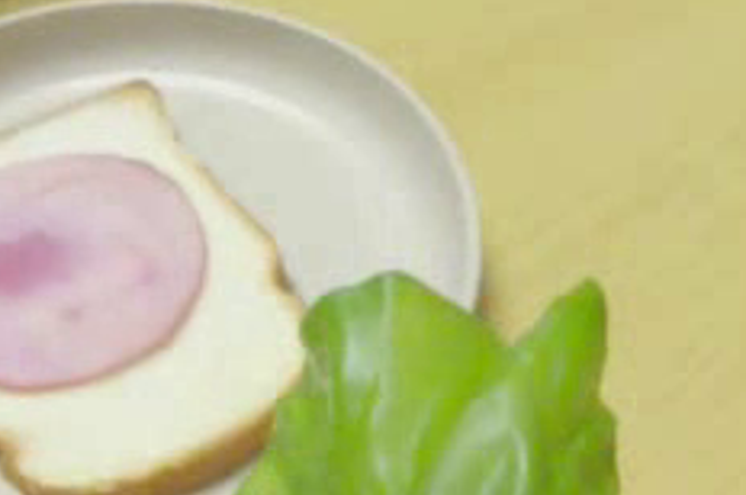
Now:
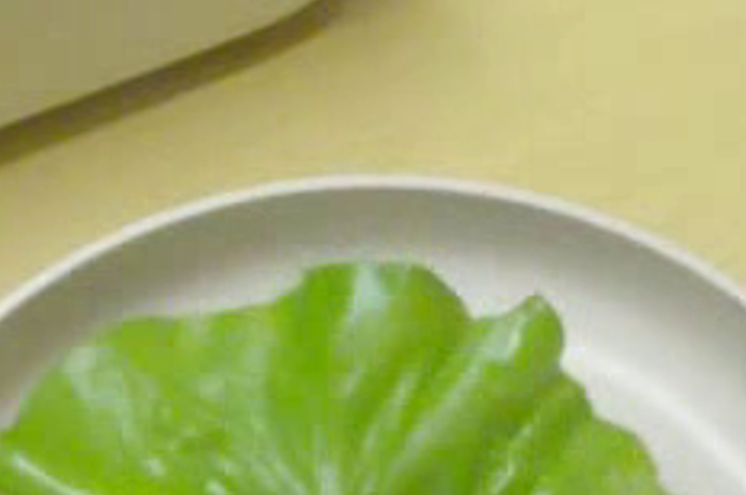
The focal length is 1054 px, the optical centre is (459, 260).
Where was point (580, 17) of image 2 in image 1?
out of view
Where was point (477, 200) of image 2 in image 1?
[145, 14]
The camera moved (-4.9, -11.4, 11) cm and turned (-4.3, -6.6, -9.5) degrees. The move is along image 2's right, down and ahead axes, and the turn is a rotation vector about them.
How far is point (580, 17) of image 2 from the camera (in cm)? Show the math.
In image 1: out of view, so can't triangulate
Estimated depth ≈ 30.0 cm
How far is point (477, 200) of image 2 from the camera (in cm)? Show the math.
In image 1: (145, 14)
Lens distortion: too large to triangulate
Estimated depth ≈ 21.1 cm
